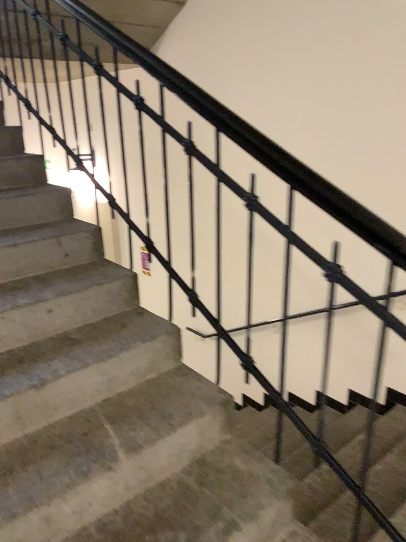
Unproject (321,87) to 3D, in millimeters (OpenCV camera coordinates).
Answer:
(842, -1256, 3148)

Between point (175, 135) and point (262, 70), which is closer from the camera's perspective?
point (175, 135)

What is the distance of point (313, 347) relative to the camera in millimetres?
3750

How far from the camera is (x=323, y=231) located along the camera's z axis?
3.46 m

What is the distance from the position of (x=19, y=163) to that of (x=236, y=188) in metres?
1.51

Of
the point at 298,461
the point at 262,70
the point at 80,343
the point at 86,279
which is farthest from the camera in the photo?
the point at 262,70

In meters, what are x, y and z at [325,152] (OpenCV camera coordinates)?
(0.90, -0.82, 3.24)

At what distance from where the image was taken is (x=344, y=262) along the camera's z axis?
3.31 meters

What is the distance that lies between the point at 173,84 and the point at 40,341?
3.42 feet

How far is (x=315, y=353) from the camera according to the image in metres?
3.77

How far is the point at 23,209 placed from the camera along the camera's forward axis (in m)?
2.16

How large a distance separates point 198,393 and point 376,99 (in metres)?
2.28

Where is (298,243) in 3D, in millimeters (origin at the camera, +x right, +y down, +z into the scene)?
(268, -60, 1246)

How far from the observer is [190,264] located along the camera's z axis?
1684mm

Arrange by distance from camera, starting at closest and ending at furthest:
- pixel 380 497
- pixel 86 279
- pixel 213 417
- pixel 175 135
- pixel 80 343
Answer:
pixel 175 135, pixel 213 417, pixel 80 343, pixel 86 279, pixel 380 497

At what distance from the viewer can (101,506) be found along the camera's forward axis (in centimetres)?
128

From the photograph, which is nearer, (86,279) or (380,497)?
(86,279)

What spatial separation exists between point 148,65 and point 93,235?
0.84 m

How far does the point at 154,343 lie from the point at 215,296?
0.29 m

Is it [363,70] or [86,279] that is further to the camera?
[363,70]

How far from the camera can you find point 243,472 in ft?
4.61

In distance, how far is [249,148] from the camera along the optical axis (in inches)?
50.4

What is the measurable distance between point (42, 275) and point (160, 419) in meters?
0.87
